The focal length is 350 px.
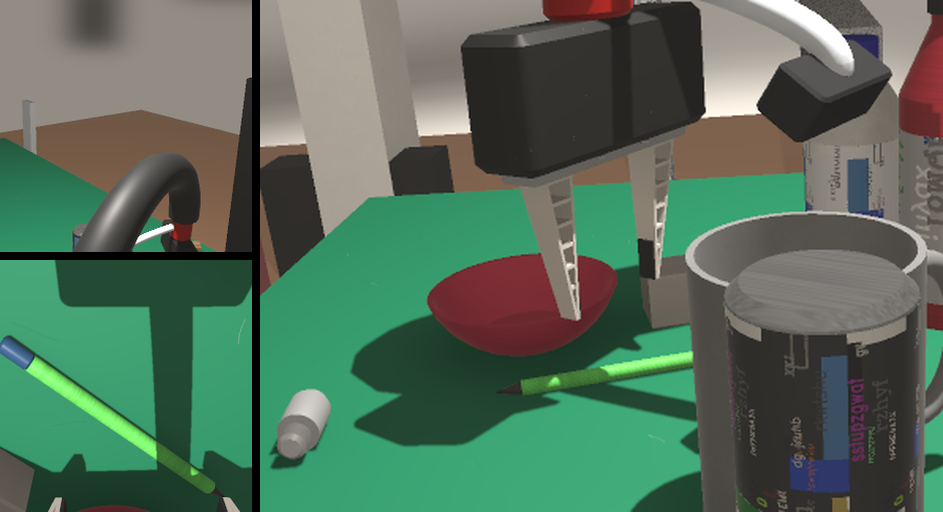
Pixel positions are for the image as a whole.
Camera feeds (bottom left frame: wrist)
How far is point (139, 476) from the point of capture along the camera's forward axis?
185mm

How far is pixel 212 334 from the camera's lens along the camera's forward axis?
151 mm

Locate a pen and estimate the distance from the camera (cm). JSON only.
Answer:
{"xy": [103, 413], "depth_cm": 15.6}

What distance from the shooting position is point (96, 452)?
0.176 meters

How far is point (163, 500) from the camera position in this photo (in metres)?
0.195

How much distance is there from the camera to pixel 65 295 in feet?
0.454

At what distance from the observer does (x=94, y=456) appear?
0.580ft
